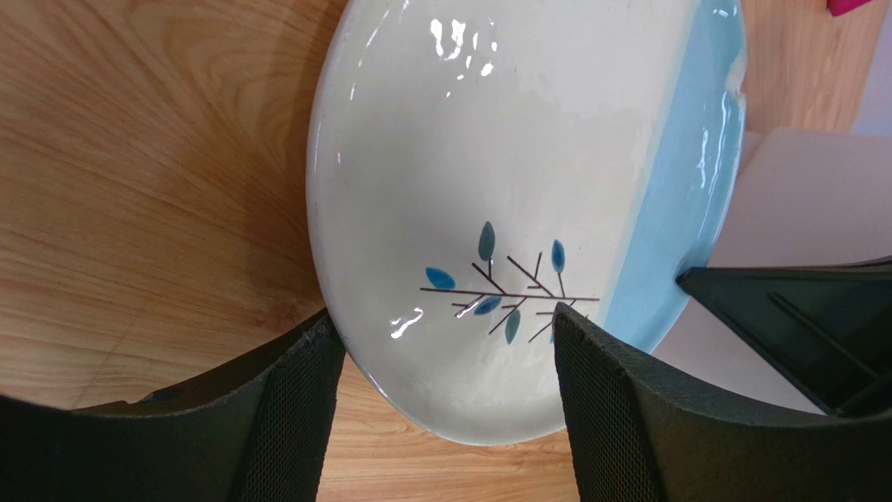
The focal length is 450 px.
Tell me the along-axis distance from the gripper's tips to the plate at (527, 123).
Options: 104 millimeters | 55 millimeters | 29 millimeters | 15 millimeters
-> 55 millimeters
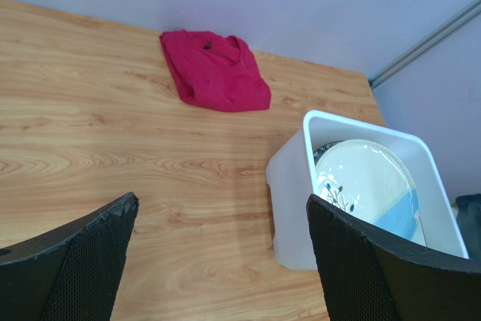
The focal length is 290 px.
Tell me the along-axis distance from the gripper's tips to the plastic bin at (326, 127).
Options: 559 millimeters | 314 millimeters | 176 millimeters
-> 314 millimeters
